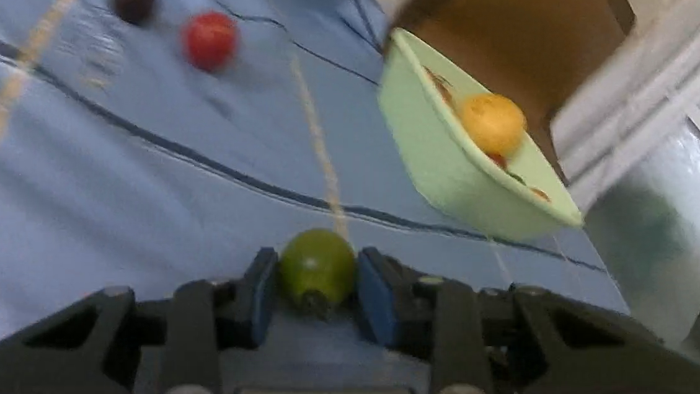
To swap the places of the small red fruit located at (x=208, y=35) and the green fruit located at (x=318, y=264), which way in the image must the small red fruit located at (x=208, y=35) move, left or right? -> right
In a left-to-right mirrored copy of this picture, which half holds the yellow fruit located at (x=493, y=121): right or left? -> left
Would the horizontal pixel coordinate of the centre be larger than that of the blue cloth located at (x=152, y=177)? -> yes
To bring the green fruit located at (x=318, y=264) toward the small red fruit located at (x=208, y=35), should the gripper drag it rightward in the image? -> no
